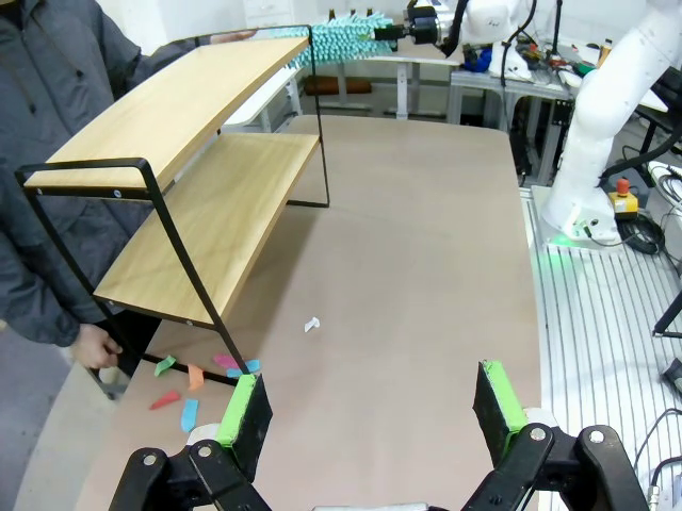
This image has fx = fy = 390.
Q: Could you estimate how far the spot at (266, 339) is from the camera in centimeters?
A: 56.4
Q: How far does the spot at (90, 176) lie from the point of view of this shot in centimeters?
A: 27.7
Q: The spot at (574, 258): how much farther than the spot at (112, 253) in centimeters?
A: 21.2
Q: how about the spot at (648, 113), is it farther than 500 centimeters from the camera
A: nope
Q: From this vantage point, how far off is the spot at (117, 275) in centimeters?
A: 45.0
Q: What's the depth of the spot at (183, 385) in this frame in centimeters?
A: 51.3
